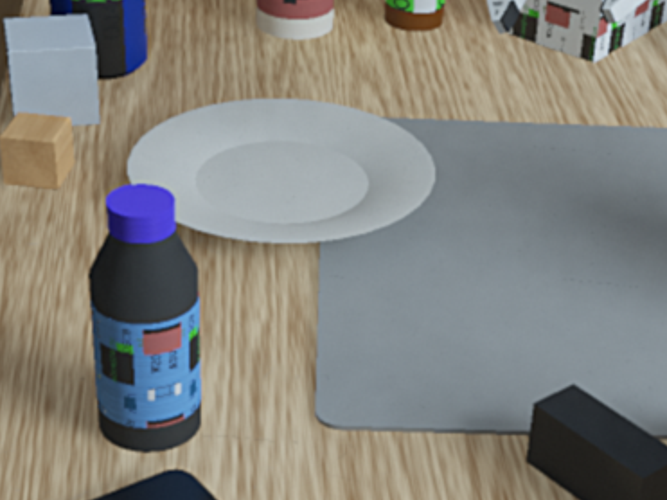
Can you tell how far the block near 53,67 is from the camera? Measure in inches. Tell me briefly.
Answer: 38.5 in, roughly.
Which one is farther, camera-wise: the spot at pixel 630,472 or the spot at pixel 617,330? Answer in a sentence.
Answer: The spot at pixel 617,330 is farther.
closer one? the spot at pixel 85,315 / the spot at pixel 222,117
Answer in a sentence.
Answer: I'd say the spot at pixel 85,315.
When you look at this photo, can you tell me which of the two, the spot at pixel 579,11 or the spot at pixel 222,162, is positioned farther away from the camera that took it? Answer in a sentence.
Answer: That would be the spot at pixel 579,11.
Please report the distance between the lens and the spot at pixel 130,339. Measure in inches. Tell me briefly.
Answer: Looks like 26.8 in.
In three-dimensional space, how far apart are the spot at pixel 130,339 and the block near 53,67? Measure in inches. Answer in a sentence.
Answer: That's roughly 13.6 in.
